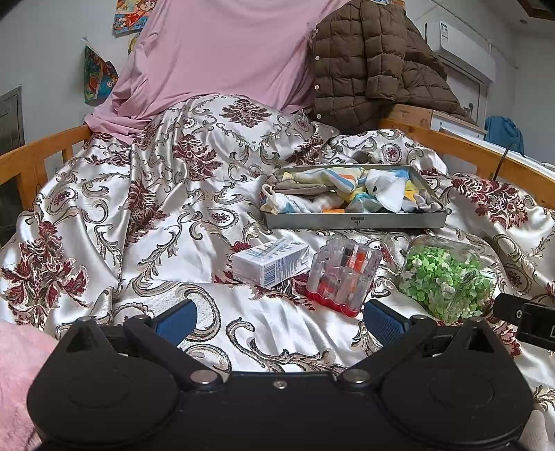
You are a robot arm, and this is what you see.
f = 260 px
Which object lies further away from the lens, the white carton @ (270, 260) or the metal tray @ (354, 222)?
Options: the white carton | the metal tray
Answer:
the metal tray
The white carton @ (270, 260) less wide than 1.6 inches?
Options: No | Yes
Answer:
No
